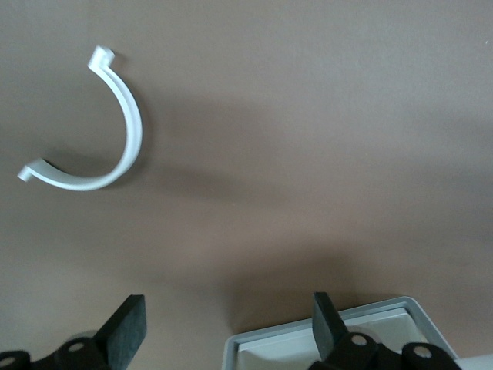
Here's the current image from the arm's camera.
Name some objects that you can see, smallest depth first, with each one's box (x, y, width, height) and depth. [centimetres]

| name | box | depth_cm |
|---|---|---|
| white curved plastic part | [18, 46, 125, 145] | 31.8 |
| gray plastic tray | [223, 297, 235, 73] | 38.3 |

